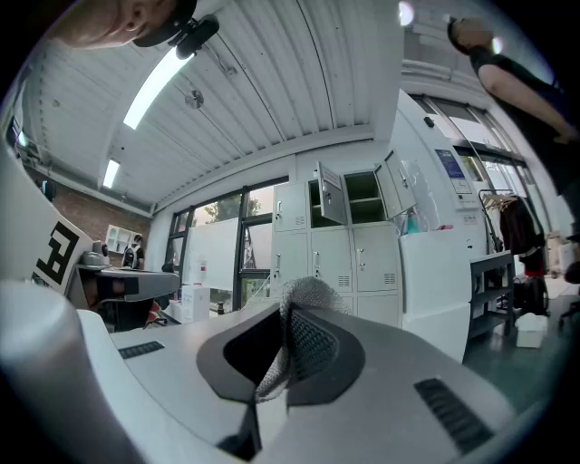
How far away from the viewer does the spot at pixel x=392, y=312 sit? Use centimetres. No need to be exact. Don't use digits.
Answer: sixty-five centimetres
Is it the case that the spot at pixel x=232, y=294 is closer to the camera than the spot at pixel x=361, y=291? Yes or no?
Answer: no
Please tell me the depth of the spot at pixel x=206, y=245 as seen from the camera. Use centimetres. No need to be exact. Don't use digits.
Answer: two hundred forty-three centimetres
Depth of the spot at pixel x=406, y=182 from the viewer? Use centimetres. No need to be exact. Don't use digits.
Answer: sixty-three centimetres
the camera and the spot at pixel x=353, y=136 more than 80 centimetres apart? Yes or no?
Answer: yes
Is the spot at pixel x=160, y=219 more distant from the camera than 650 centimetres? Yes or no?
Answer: no
